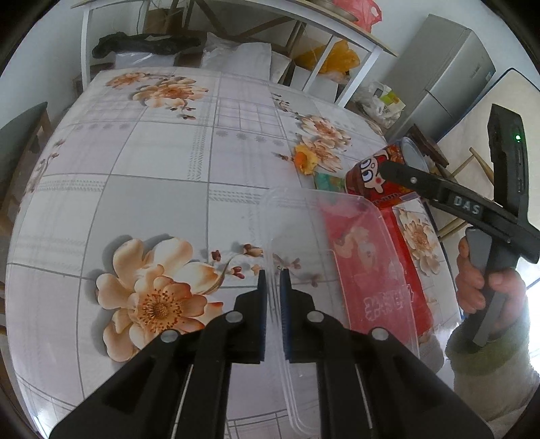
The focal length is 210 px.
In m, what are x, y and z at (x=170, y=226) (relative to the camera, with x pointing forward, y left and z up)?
(0.152, 0.079, 0.001)

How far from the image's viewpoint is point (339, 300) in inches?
6.68

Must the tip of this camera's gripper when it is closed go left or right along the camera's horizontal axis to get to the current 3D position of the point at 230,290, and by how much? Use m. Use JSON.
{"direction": "left", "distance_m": 0.029}

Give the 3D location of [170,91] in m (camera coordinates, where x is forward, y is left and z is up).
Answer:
(0.257, 0.161, 0.221)

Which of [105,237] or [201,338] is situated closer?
[201,338]

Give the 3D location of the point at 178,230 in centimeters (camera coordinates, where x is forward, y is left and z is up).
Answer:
(15.4, 7.2, -0.2)

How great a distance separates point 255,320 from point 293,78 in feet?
5.306

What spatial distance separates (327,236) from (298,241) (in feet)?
0.111

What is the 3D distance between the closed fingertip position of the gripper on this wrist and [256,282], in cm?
2.7

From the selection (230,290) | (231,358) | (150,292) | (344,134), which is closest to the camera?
(231,358)

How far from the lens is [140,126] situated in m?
0.196

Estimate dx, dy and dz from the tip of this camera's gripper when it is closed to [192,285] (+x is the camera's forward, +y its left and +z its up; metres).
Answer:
(0.006, 0.054, -0.006)

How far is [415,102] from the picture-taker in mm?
1179

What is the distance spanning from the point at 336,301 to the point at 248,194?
129mm

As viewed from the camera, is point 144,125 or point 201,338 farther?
point 144,125

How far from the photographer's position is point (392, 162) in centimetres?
15.6

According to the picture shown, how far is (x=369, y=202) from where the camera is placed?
20.7 centimetres

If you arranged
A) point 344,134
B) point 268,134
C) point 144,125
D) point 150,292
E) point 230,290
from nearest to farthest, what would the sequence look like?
point 150,292
point 230,290
point 144,125
point 268,134
point 344,134

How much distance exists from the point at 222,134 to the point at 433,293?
1.192 ft

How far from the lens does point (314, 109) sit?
36.8 centimetres

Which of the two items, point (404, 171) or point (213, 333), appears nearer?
point (213, 333)

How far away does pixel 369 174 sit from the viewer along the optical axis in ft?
0.652

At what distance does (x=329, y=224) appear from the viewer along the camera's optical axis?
208 mm

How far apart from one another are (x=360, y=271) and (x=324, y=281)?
0.151ft

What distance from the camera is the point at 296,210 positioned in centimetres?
20.4

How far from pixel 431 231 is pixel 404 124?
1.603 metres

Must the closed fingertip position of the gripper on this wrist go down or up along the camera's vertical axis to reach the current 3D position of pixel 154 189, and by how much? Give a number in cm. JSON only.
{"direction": "up", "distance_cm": 6.8}
